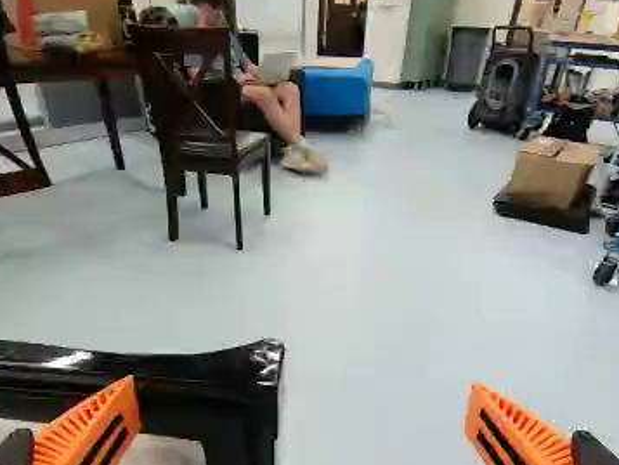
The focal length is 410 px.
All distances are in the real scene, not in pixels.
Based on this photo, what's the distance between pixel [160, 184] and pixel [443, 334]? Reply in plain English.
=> Straight line: 2.05m.
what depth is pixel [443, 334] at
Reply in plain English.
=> 1.47m from the camera.
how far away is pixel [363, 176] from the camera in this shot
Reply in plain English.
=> Around 3.07m.
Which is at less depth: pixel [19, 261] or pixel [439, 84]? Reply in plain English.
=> pixel [19, 261]
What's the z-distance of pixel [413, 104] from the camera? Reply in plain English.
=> The camera is 5.79m from pixel [413, 104].
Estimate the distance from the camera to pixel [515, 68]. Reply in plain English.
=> 4.18m.
